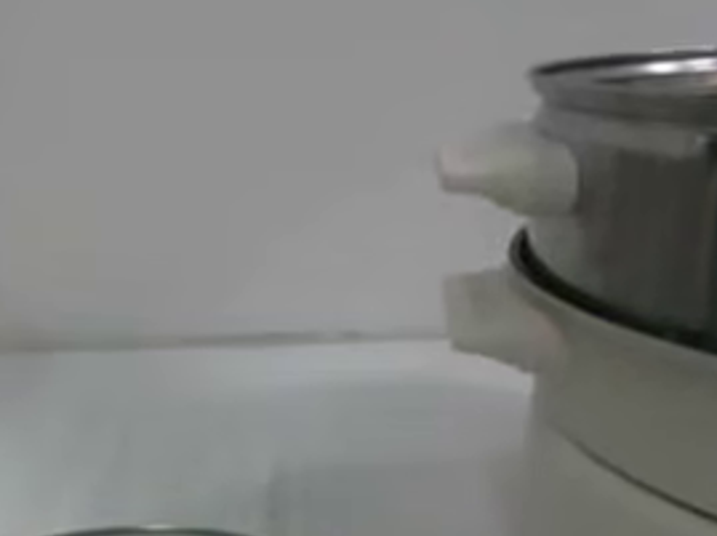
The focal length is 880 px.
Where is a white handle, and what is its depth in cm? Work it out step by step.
Position in the image: (507, 166)
Opposite edges: (438, 169), (577, 169)
Apparent span = 577 − 438 = 139 px
Actual span ≈ 4.8 cm
Depth = focal length × actual span / apparent span = 880 × 4.8 / 139 = 30.4 cm
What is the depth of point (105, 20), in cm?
63.7
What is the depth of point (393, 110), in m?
0.64
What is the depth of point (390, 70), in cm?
63.4
